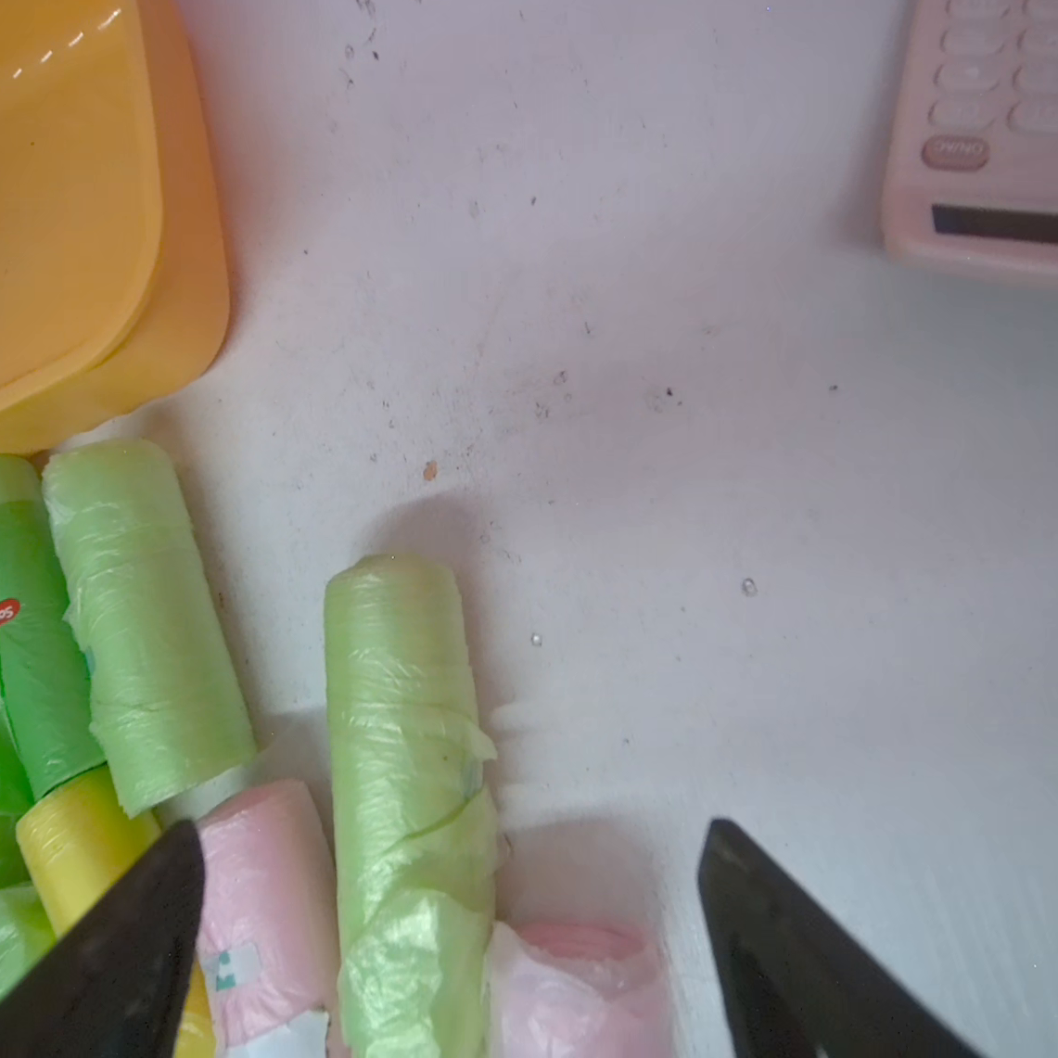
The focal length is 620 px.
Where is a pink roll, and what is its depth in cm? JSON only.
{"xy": [581, 1001], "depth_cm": 18.3}
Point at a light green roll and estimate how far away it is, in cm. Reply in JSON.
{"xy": [414, 816], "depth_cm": 20.2}
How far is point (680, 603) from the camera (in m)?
0.23
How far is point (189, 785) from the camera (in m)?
0.23
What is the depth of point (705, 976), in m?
0.21
